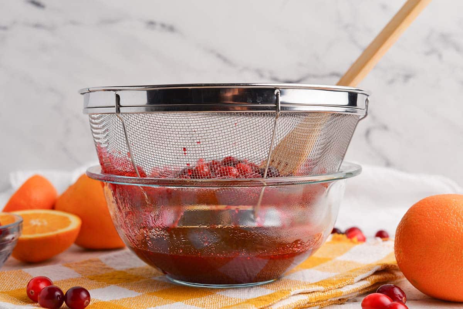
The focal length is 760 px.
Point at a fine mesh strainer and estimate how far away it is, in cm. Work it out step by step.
Position in the image: (221, 125)
Endpoints: (92, 130), (365, 113)
Span in the image = √((365 - 92)² + (130 - 113)²) = 274 px
Physical span ≈ 19.1 cm
Distance from the camera = focal length × physical span / span in the image = 760 × 19.1 / 274 = 53.0 cm
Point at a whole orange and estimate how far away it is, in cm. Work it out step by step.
Position in the image: (90, 214)
Endpoints: (75, 183), (107, 248)
Span in the image = √((107 - 75)² + (248 - 183)²) = 72 px
Physical span ≈ 6.8 cm
Distance from the camera = focal length × physical span / span in the image = 760 × 6.8 / 72 = 71.8 cm
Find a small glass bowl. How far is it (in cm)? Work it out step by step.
Position in the image: (224, 223)
Endpoints: (115, 223), (335, 220)
Span in the image = √((335 - 115)² + (223 - 220)²) = 220 px
Physical span ≈ 15.6 cm
Distance from the camera = focal length × physical span / span in the image = 760 × 15.6 / 220 = 53.9 cm
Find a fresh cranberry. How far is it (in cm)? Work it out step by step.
Position in the image: (393, 292)
Endpoints: (379, 287), (406, 298)
Span in the image = √((406 - 379)² + (298 - 287)²) = 29 px
Physical span ≈ 2.1 cm
Distance from the camera = focal length × physical span / span in the image = 760 × 2.1 / 29 = 55.0 cm
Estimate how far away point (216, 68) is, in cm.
92.1
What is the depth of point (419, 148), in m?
0.94
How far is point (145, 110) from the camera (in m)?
0.52
